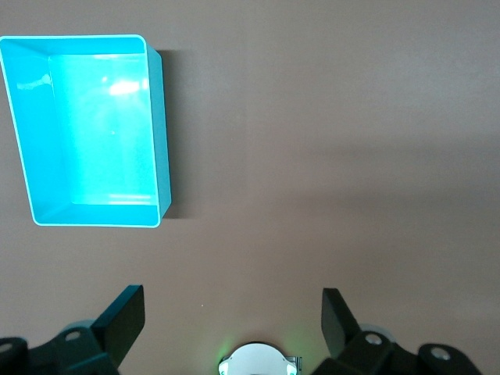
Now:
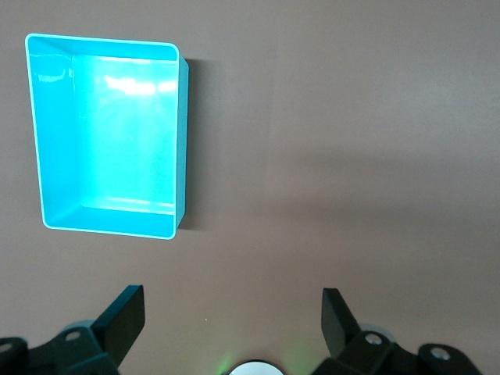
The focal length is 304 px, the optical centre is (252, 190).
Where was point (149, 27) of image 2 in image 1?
[120, 22]
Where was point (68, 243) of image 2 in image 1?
[62, 240]
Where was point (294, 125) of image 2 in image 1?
[270, 107]
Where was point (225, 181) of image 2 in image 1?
[207, 168]
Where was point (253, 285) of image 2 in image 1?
[244, 269]
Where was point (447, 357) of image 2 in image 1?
on the gripper
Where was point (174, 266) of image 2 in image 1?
[166, 256]
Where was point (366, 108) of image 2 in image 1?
[340, 85]
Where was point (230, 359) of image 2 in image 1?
[230, 342]
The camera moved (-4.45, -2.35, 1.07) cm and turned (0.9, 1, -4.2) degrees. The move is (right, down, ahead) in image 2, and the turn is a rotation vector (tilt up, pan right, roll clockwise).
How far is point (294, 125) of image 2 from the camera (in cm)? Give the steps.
Same point in image 1: (270, 107)
Lens distortion: small
Without the rotation = (270, 107) rotated by (-0.9, -1, 4.2) degrees = (270, 114)
Shift in x = 270 - 294 = -24 px
Pixels from centre = 270 - 252 = 18 px
Depth = (focal length × move right - pixels from centre × move ahead) / shift = (304 × (-4.45) - 18 × 1.07) / (-24) = (-1352.8 - 19.26) / (-24) = -1372.06 / (-24) = 57.2 cm
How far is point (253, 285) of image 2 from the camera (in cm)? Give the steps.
Same point in image 1: (244, 269)
Lens distortion: small
Without the rotation = (244, 269) rotated by (-0.9, -1, 4.2) degrees = (233, 273)
Shift in x = 233 - 253 = -20 px
Pixels from centre = 233 - 252 = -19 px
Depth = (focal length × move right - pixels from centre × move ahead) / shift = (304 × (-4.45) - (-19) × 1.07) / (-20) = (-1352.8 - (-20.33)) / (-20) = -1332.47 / (-20) = 66.6 cm
